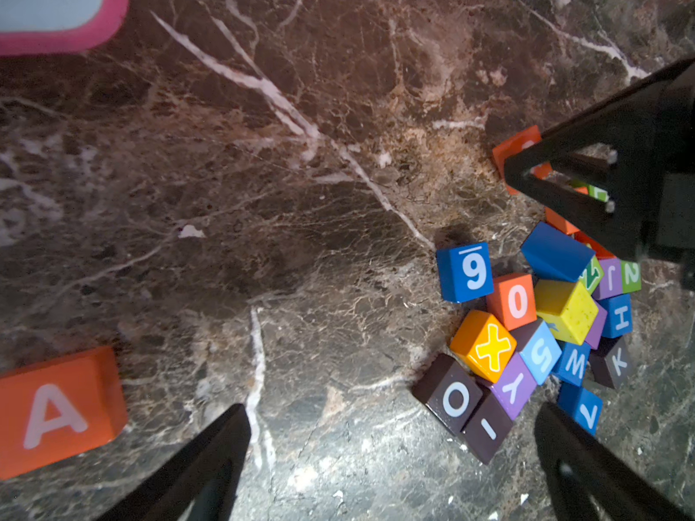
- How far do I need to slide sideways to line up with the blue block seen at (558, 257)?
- right 4.6 in
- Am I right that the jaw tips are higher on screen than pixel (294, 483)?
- yes
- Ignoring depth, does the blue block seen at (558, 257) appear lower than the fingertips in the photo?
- no
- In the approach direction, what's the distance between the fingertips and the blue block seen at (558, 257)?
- 4.6 in
